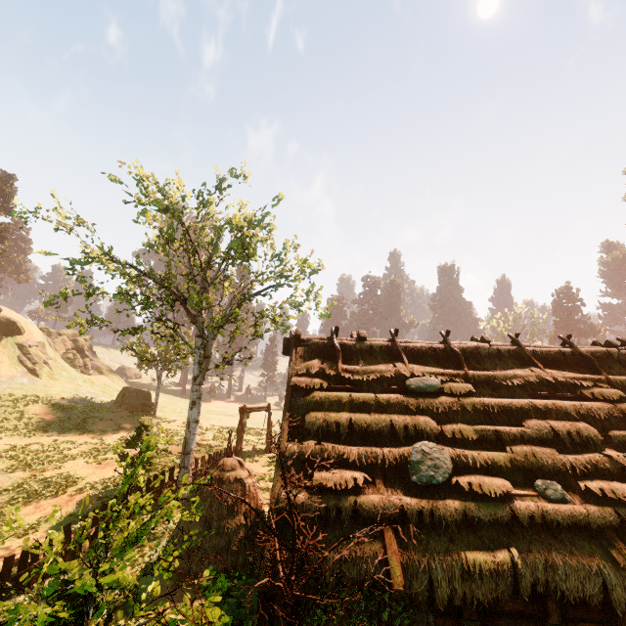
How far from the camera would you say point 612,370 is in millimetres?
9445

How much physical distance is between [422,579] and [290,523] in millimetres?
2342

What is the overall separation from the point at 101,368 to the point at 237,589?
1860 inches

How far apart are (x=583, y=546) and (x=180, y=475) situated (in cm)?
1506

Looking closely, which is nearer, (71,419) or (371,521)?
(371,521)

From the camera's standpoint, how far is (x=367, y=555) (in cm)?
527

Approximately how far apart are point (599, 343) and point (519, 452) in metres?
6.40

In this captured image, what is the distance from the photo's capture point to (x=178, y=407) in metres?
44.5

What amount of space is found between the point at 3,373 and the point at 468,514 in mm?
42296

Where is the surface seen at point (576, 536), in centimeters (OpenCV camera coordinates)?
(475, 403, 564)

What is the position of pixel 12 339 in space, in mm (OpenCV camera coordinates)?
(-33032, 2954, 34375)

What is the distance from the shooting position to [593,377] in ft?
29.4

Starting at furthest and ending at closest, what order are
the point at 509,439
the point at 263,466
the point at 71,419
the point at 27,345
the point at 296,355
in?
the point at 27,345, the point at 71,419, the point at 263,466, the point at 296,355, the point at 509,439

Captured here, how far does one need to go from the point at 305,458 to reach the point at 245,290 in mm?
73922

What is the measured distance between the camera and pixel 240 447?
70.8ft

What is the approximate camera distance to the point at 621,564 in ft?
17.1

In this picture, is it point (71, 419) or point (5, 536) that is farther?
point (71, 419)

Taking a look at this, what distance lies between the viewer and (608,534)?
5.61m

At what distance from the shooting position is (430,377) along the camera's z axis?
29.2 feet

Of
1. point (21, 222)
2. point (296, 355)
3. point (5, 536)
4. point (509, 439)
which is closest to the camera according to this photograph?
point (5, 536)

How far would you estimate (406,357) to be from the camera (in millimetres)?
9742

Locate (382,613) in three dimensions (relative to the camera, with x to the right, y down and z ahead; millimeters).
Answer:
(1179, 5071, 5277)

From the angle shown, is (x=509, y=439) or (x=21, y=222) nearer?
(x=509, y=439)
